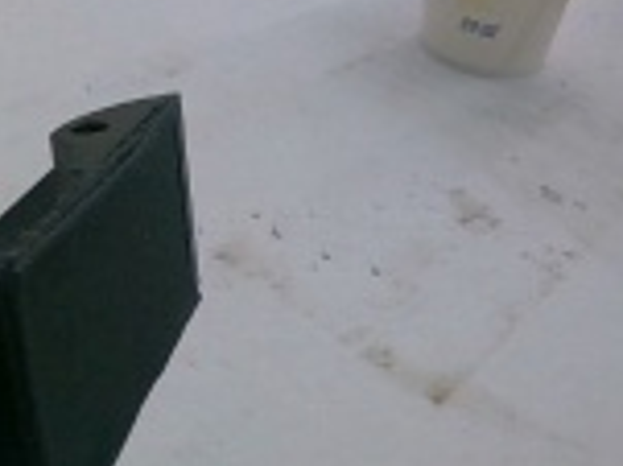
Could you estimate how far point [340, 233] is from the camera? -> 25.9 cm.
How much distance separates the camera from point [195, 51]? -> 33.5 cm.
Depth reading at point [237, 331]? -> 22.5 cm.
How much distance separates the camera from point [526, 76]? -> 35.0 cm.
